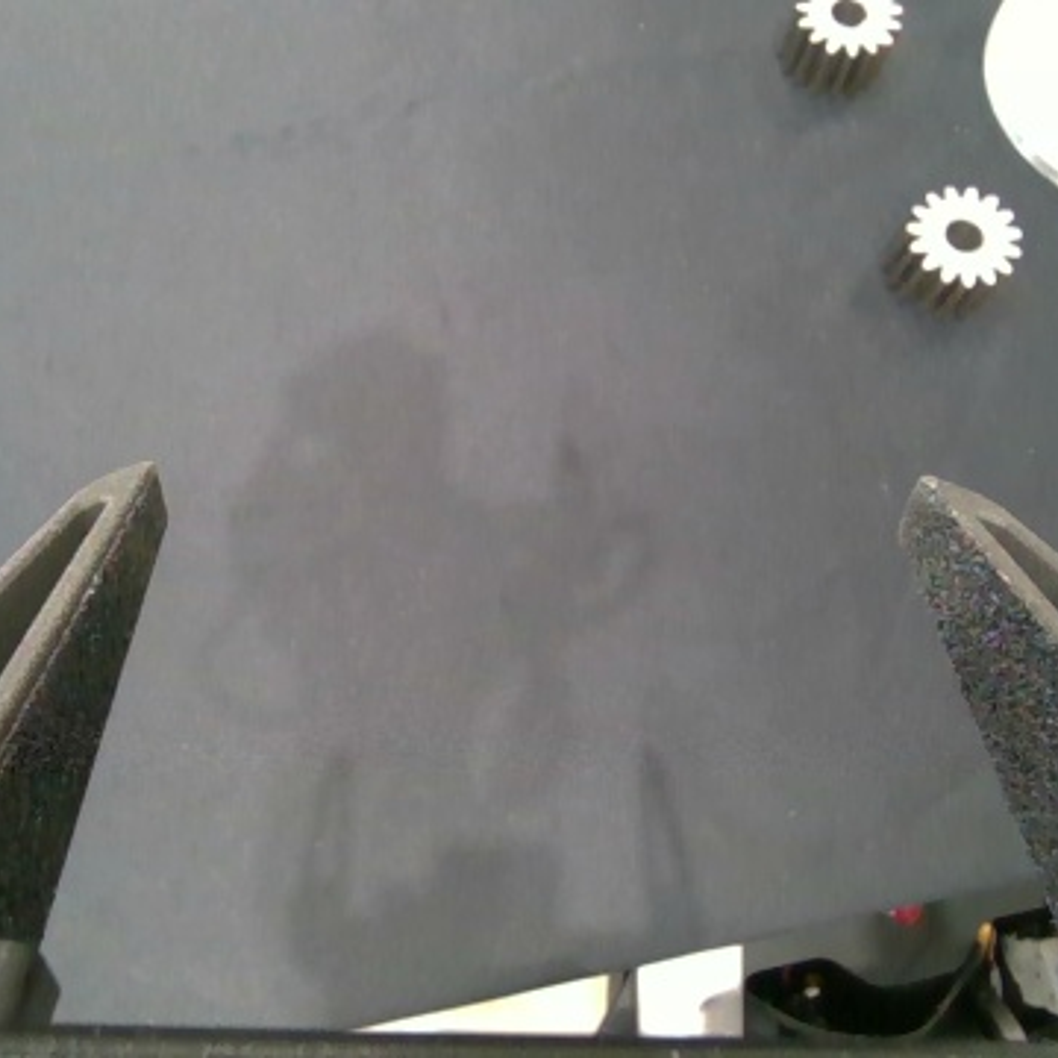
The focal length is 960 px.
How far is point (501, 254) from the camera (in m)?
0.384
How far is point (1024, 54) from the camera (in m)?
0.399
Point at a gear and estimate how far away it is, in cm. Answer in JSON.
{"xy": [947, 263], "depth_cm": 35.1}
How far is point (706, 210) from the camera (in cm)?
38.7
